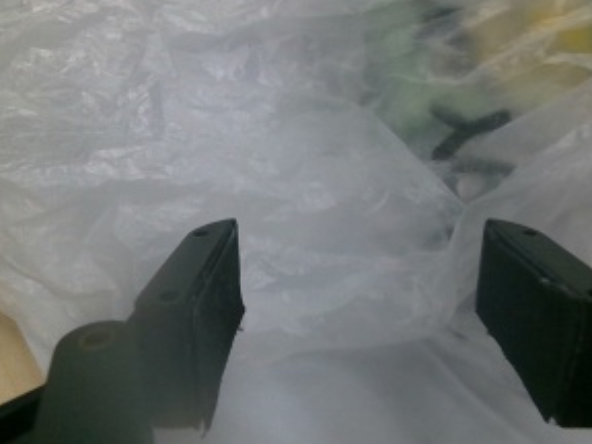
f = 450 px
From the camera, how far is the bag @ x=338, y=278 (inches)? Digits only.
5.4
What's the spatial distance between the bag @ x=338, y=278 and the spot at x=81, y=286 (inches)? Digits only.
3.3
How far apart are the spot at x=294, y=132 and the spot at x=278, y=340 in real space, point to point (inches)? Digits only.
3.4
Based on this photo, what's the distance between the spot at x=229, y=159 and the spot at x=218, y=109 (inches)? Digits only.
1.0
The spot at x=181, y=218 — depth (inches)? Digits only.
6.6
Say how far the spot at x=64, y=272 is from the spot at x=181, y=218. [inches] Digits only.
1.7
